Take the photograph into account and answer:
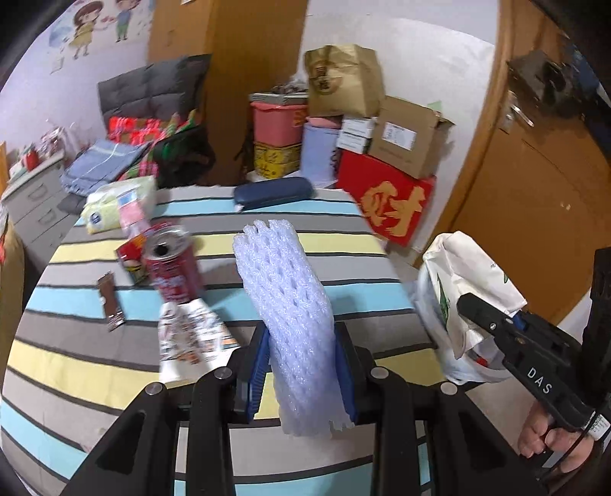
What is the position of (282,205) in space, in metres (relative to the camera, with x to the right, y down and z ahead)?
(-0.036, -0.107, 0.395)

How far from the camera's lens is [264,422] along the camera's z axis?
0.531 feet

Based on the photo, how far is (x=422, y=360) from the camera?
21.8 cm

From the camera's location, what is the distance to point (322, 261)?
30.9cm

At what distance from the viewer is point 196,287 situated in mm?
208

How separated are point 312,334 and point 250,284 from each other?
39 millimetres

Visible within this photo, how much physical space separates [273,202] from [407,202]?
647 mm

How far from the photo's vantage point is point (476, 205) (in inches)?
29.09

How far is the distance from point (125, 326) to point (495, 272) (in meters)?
0.34

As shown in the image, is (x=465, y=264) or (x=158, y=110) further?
(x=158, y=110)

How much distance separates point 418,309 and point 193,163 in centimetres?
88.3

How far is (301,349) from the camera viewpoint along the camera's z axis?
98mm

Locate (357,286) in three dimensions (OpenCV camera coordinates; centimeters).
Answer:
(6.7, 2.3, 28.4)

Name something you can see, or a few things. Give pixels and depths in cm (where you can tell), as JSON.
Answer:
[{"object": "striped desk", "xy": [343, 236], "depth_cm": 35.4}, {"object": "printed white pouch", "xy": [191, 335], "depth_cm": 19.1}, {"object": "dark blue case", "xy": [272, 193], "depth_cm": 38.3}, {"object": "brown wrapper", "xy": [111, 301], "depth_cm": 20.6}, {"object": "white foam net sleeve", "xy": [289, 305]}, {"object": "red can", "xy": [171, 263], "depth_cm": 17.3}]

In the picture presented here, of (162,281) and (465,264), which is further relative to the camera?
(162,281)

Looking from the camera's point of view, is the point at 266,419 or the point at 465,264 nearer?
the point at 465,264

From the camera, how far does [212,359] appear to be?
18.6cm

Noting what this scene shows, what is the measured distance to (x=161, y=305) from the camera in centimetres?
22.4
